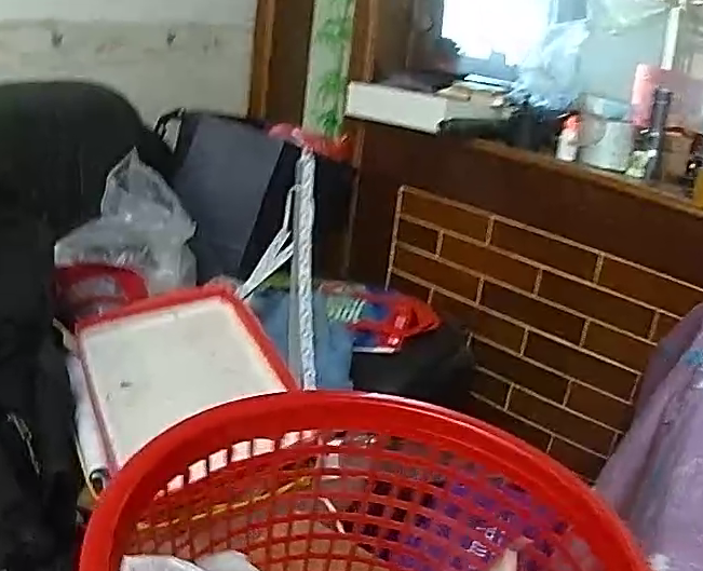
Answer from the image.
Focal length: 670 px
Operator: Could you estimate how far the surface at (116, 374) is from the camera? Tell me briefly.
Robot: Roughly 0.743 m.
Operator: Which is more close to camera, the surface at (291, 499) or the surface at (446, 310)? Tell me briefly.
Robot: The surface at (291, 499).
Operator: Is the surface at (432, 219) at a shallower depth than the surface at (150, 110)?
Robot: yes
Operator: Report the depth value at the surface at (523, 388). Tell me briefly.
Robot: Around 1.081 m.
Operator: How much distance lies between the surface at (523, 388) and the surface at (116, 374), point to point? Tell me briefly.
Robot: About 0.663 m, straight-line.
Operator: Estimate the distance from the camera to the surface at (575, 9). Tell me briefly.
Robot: The surface at (575, 9) sits about 1.106 m away.
